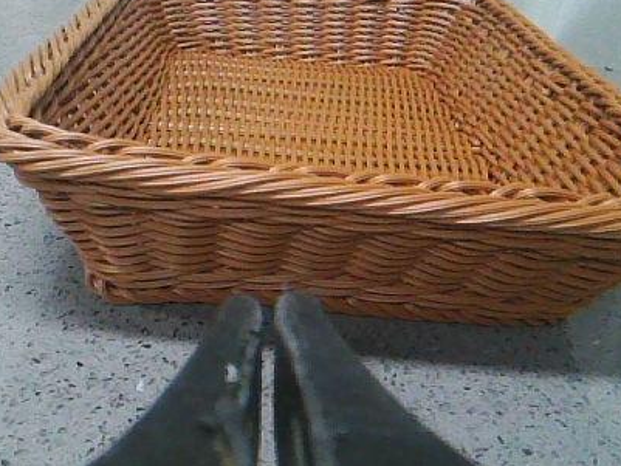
<question>the depth at the spot at pixel (x=322, y=423)?</question>
<answer>7.7 cm</answer>
<question>From this vantage point, how far off is the brown wicker basket near (x=360, y=209)?</question>
<answer>21.6 cm</answer>
<question>Is the spot at pixel (x=530, y=442) nearer the camera than the spot at pixel (x=250, y=367), or is it the reverse?</question>
<answer>the spot at pixel (x=250, y=367)</answer>
